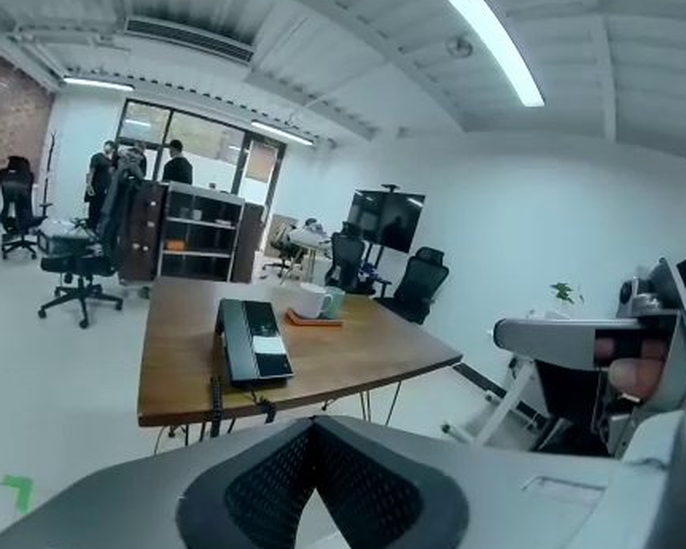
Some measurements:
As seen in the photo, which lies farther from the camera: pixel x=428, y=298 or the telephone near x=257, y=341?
Pixel x=428, y=298
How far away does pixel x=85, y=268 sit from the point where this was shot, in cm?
Approximately 99 centimetres
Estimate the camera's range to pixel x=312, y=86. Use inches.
Approximately 105 inches
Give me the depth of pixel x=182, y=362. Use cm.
Approximately 33 centimetres
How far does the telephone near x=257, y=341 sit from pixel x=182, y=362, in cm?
Approximately 14 centimetres
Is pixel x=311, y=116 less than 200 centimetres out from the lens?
No
